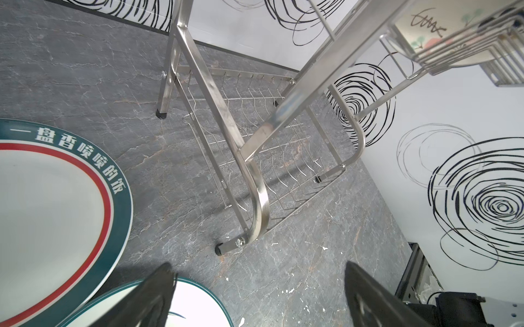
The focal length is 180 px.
The lateral offset of the green-rimmed plate seen at column 66, row 202 from the gripper fingertips is 20.7 cm left.
To be level with the green-rimmed plate seen at column 66, row 202, the gripper must still advance 10.0 cm.
